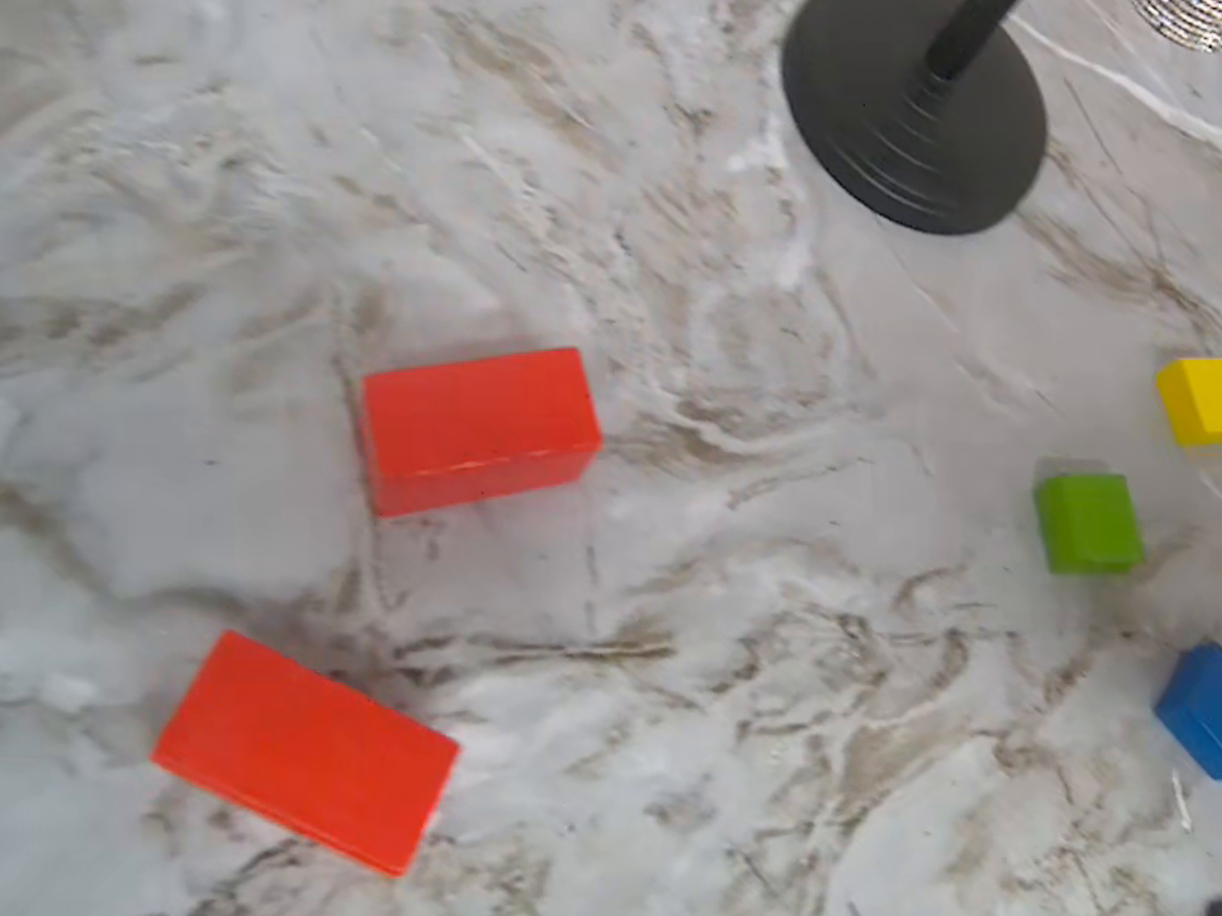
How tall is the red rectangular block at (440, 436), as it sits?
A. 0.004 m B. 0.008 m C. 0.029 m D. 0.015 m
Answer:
C. 0.029 m
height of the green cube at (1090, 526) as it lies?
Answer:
0.016 m
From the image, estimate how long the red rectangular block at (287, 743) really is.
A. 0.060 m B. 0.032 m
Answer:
A. 0.060 m
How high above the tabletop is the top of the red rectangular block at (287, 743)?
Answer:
0.030 m
